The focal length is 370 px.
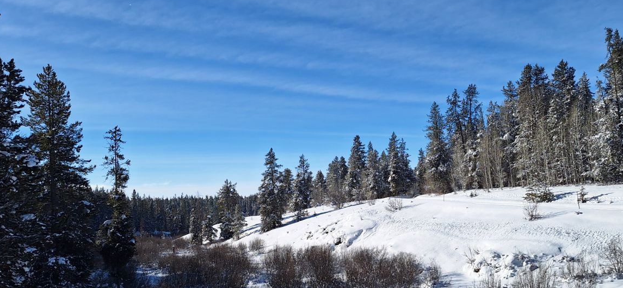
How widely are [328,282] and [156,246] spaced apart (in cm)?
3429

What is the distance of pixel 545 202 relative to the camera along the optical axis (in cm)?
2708

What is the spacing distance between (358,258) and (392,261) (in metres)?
2.03

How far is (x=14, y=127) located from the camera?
16563mm

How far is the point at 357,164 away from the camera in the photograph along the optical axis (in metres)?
63.9

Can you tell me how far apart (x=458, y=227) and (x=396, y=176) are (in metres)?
30.9

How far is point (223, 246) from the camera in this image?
3376cm

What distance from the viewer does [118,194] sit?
23.3m

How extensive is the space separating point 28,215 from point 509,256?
20198 mm

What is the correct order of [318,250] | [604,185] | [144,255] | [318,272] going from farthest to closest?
1. [144,255]
2. [604,185]
3. [318,250]
4. [318,272]

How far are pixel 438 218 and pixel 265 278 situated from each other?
13.4 meters

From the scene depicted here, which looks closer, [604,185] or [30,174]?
[30,174]

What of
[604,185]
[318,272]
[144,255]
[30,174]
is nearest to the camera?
[30,174]

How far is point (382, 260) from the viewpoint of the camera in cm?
1954

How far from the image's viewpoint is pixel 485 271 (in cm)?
1682

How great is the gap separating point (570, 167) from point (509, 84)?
1648 centimetres

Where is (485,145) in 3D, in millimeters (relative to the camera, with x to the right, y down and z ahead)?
(21920, 216, 44681)

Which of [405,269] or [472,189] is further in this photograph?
[472,189]

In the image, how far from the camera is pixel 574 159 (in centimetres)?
3876

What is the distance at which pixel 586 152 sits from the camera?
3878 centimetres

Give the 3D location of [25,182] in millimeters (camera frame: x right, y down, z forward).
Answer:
(-11962, 1656, 16309)

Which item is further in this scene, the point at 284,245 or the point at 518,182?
the point at 518,182

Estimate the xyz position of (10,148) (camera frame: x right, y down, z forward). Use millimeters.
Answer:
(-10638, 201, 13879)
